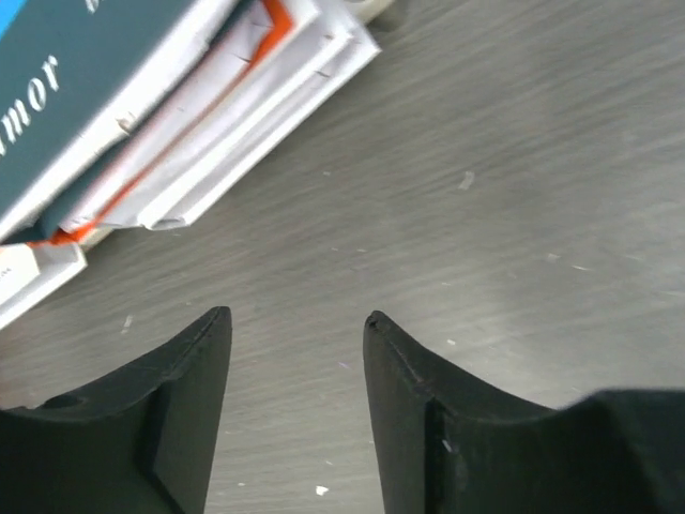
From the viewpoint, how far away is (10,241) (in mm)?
201

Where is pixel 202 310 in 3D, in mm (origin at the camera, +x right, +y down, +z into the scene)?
(-126, 48, 406)

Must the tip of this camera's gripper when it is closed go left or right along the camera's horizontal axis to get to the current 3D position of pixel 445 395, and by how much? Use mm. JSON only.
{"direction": "right", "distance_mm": 33}

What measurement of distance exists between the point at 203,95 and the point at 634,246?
259 mm

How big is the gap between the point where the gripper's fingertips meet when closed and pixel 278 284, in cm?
23.1

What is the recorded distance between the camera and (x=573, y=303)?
30.4 centimetres

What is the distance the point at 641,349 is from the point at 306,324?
224 millimetres

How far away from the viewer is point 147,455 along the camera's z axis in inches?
2.67

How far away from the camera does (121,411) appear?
0.211 ft

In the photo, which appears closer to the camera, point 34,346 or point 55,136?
point 55,136

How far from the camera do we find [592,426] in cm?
3.9

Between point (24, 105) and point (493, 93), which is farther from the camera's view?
point (493, 93)

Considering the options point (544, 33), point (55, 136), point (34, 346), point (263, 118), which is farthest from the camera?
point (34, 346)

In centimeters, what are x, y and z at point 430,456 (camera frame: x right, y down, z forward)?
(1.3, 3.0, 7.1)

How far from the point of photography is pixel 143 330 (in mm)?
434

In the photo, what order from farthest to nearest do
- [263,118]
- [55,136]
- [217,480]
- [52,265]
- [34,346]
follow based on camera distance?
[34,346] > [217,480] > [52,265] > [263,118] > [55,136]

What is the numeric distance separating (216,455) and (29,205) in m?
0.315

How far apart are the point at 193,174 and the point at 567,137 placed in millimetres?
228

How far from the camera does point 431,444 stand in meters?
0.071

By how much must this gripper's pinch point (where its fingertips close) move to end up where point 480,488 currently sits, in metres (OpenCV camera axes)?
(0.033, 0.009, -0.090)

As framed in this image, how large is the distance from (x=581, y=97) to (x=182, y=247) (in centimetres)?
32.3

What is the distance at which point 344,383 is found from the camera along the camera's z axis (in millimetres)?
365

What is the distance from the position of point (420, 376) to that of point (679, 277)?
26.3 cm

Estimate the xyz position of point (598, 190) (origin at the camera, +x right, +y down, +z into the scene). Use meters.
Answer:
(0.154, -0.040, 0.293)

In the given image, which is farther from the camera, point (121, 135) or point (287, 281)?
point (287, 281)

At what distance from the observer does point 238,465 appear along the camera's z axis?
0.409 metres

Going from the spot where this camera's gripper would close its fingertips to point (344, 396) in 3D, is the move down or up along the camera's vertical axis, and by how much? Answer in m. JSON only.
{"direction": "down", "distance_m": 0.090}
